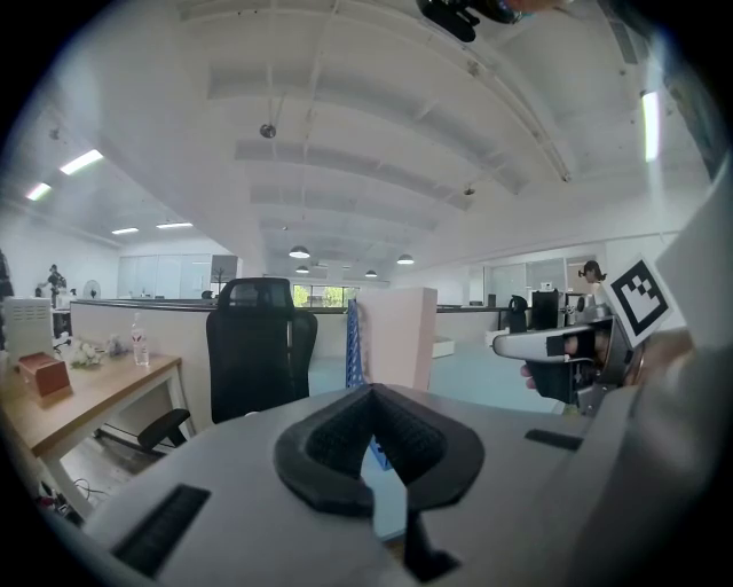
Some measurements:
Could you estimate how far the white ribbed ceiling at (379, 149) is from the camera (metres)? 2.539 metres
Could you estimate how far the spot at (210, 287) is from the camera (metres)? 3.909 metres
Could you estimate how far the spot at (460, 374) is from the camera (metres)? 0.679 metres
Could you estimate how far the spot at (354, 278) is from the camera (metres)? 6.490 metres
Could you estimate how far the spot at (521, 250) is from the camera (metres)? 2.986 metres
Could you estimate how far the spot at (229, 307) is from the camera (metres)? 0.635 metres
